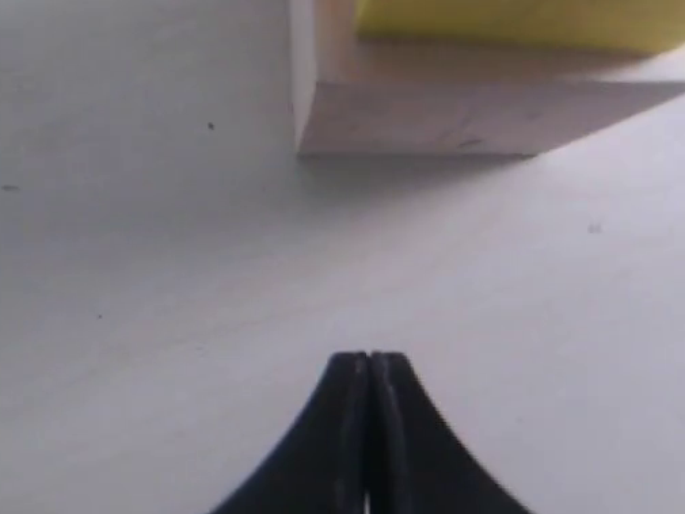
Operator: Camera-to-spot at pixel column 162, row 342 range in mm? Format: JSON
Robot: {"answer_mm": 185}
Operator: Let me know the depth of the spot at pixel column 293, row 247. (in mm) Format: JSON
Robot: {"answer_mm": 191}
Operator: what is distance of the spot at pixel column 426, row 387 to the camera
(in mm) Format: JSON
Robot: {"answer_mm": 194}
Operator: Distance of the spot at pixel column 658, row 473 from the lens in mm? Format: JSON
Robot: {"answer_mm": 202}
